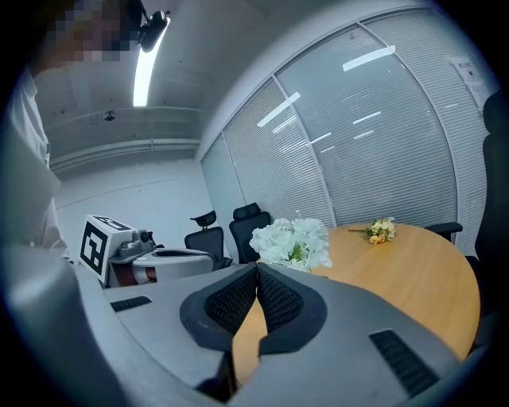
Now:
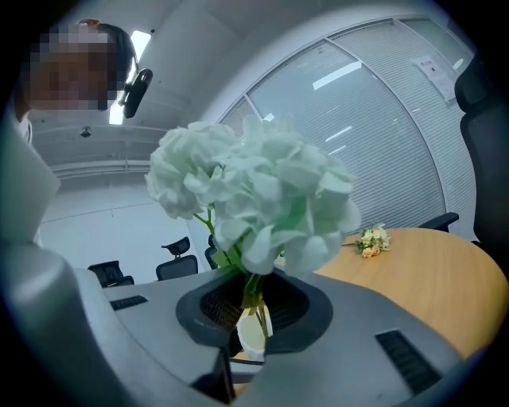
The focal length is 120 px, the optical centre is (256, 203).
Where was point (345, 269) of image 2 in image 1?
[353, 249]
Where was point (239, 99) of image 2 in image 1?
[267, 80]
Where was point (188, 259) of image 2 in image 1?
[214, 230]
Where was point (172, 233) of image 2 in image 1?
[196, 207]
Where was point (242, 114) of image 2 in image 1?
[269, 95]
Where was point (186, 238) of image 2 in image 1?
[213, 212]
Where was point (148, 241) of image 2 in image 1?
[174, 214]
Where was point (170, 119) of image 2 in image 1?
[193, 98]
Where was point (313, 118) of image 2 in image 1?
[342, 107]
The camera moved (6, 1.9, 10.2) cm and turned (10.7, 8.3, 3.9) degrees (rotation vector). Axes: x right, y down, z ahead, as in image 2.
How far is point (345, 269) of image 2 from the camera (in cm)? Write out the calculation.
Match in image 1: (353, 249)
Lens distortion: too large to triangulate
Estimated depth ~ 38.6 cm
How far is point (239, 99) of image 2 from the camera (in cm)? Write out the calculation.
Match in image 1: (267, 80)
Lens distortion: too large to triangulate
Estimated depth ~ 111.3 cm
